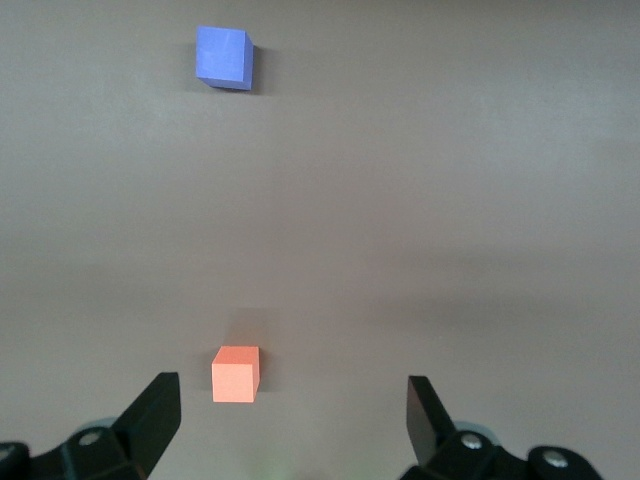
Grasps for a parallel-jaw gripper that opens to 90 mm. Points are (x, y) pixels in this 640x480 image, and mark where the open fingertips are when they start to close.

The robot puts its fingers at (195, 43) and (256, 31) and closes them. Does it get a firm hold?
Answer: Yes

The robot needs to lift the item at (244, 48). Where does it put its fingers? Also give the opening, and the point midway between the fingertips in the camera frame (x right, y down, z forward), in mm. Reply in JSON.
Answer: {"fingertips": [[192, 58], [261, 64]], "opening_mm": 90, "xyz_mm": [-125, -235, 502]}

